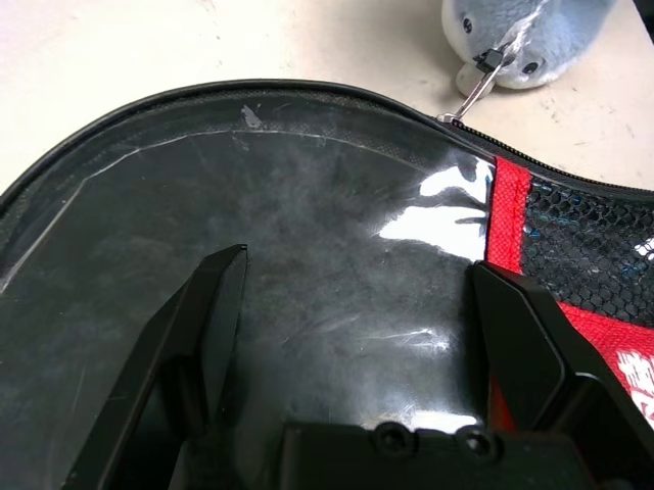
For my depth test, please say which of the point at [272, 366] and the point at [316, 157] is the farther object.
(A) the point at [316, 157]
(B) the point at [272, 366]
A
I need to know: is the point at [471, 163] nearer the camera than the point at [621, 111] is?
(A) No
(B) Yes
B
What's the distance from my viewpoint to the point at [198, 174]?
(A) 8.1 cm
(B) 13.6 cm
B
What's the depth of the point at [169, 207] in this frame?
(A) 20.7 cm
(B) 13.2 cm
B
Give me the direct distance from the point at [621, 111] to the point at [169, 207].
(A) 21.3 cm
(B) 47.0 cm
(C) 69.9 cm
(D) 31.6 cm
A
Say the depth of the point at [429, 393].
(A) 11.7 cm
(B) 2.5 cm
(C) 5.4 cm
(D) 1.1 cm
A
